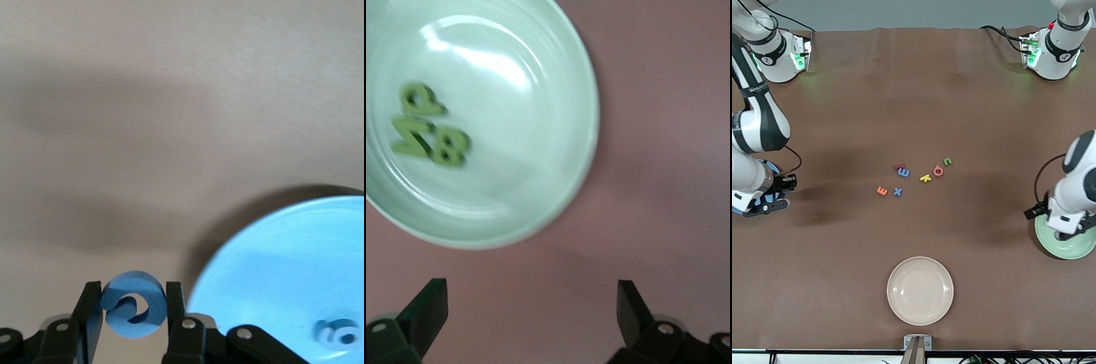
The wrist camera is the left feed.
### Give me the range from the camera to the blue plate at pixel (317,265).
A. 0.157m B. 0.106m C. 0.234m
C.

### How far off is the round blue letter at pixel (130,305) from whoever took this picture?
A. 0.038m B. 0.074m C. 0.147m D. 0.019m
C.

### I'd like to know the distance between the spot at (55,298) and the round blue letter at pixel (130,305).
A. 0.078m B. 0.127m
B.

